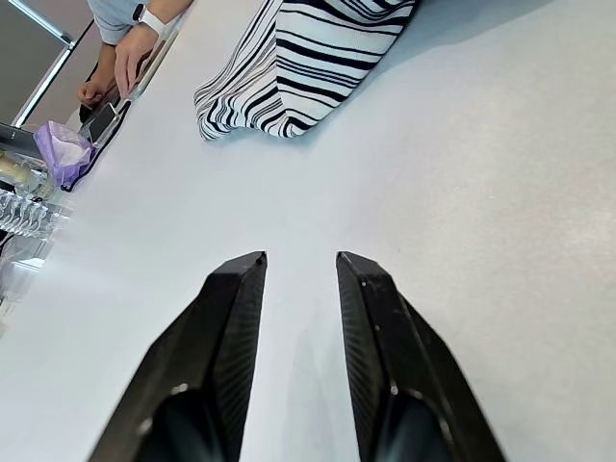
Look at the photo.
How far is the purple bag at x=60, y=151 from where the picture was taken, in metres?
0.54 metres or so.
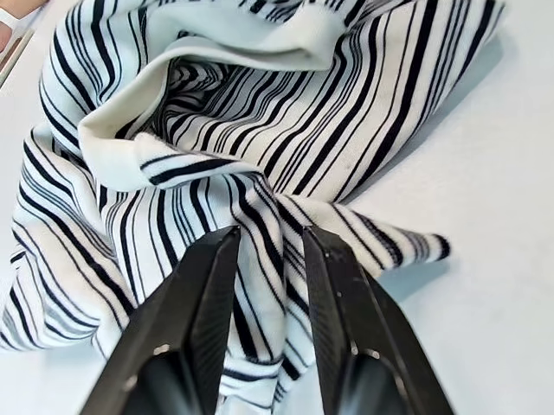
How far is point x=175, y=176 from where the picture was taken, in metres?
0.11 metres or so.
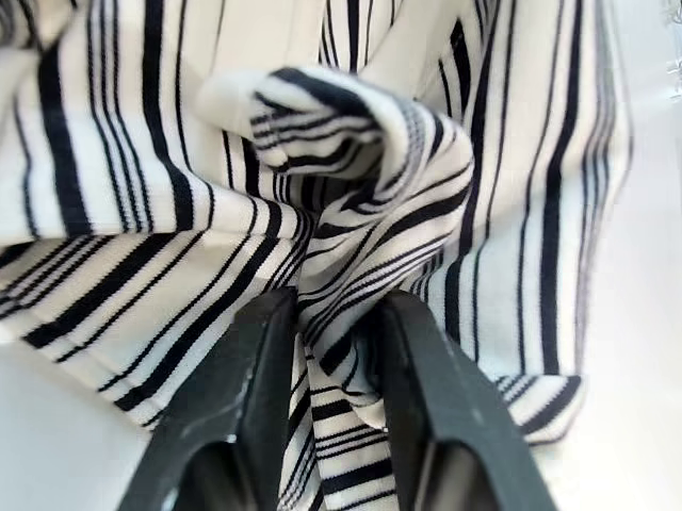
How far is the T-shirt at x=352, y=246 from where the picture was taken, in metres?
0.08 metres or so.
